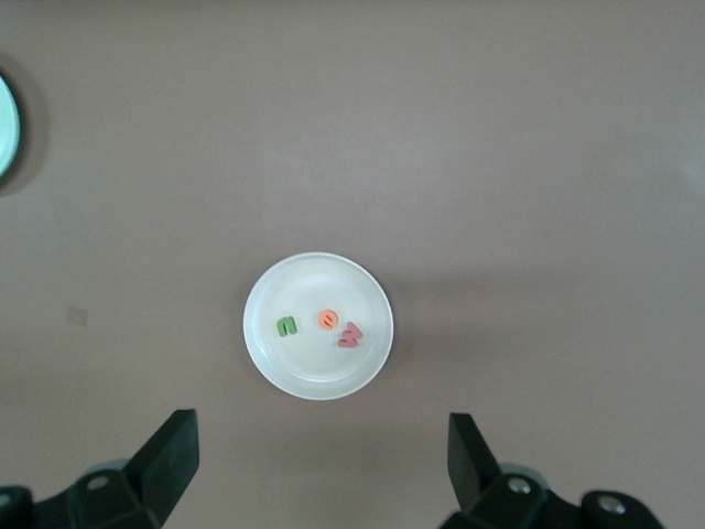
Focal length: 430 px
Width-wise, the beige plate comes in at 19.9 cm.
